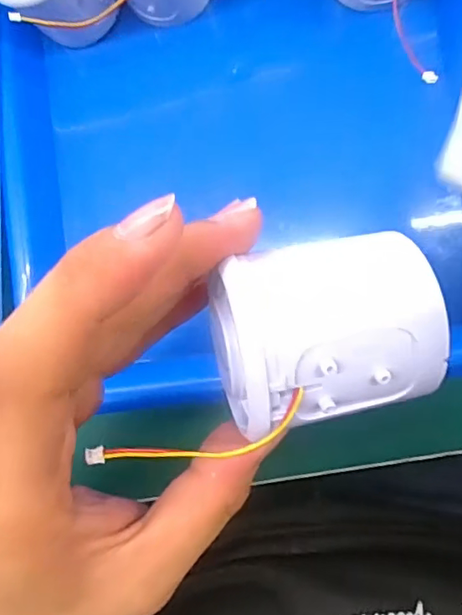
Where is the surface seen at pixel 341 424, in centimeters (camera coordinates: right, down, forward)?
(6.0, 6.4, 29.7)

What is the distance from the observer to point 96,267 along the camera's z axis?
0.336 feet

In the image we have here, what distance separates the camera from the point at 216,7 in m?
0.284

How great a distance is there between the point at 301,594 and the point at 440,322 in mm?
222

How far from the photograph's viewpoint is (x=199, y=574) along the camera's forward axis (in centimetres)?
31.7

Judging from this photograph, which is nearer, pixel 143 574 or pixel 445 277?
pixel 143 574

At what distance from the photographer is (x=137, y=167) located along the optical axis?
0.302m

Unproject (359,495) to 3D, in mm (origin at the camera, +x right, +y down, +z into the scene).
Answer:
(83, 122, 353)

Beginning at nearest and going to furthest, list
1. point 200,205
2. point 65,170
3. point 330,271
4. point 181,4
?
1. point 330,271
2. point 181,4
3. point 65,170
4. point 200,205

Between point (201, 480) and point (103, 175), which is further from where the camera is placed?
point (103, 175)

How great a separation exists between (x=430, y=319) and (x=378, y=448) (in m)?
0.167

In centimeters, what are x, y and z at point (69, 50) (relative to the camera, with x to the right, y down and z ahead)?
(-8.7, -13.9, 27.3)

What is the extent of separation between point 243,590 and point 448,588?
10.9 centimetres

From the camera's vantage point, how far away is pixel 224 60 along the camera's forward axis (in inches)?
11.65

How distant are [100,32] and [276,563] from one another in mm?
319

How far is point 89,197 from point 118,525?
0.629 ft

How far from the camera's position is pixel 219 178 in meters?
0.316

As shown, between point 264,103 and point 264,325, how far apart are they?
0.212 meters

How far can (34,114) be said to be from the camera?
271 millimetres

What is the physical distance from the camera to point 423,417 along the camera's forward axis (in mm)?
284

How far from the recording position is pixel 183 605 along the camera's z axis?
0.308 m

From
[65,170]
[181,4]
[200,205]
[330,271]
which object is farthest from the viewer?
[200,205]

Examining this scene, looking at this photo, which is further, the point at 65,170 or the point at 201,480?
the point at 65,170
